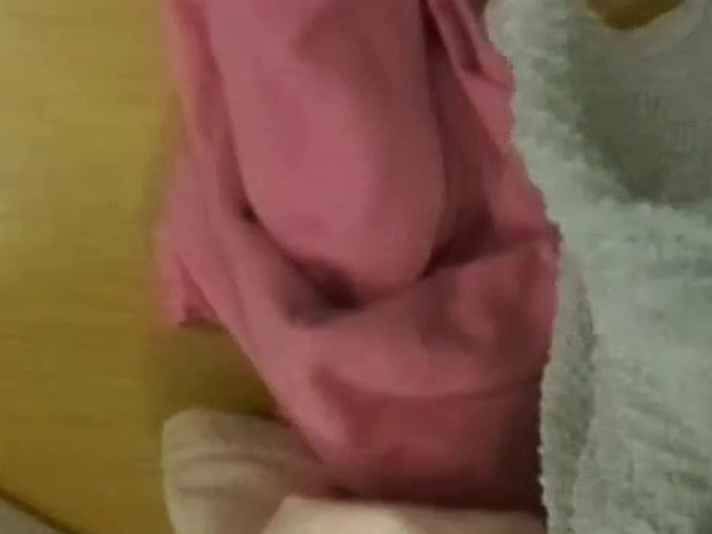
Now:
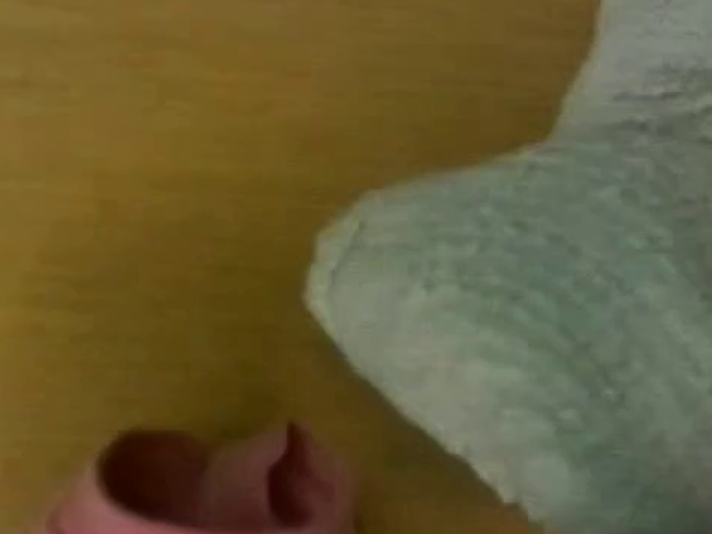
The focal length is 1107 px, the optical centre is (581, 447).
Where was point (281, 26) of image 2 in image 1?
out of view
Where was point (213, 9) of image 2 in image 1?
out of view
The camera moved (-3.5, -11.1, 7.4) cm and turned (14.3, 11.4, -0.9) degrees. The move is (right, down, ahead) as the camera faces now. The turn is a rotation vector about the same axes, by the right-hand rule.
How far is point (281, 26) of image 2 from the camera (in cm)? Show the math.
In image 1: out of view, so can't triangulate
Depth ≈ 20.0 cm
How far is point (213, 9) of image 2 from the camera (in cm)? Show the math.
In image 1: out of view, so can't triangulate
Depth ≈ 19.9 cm
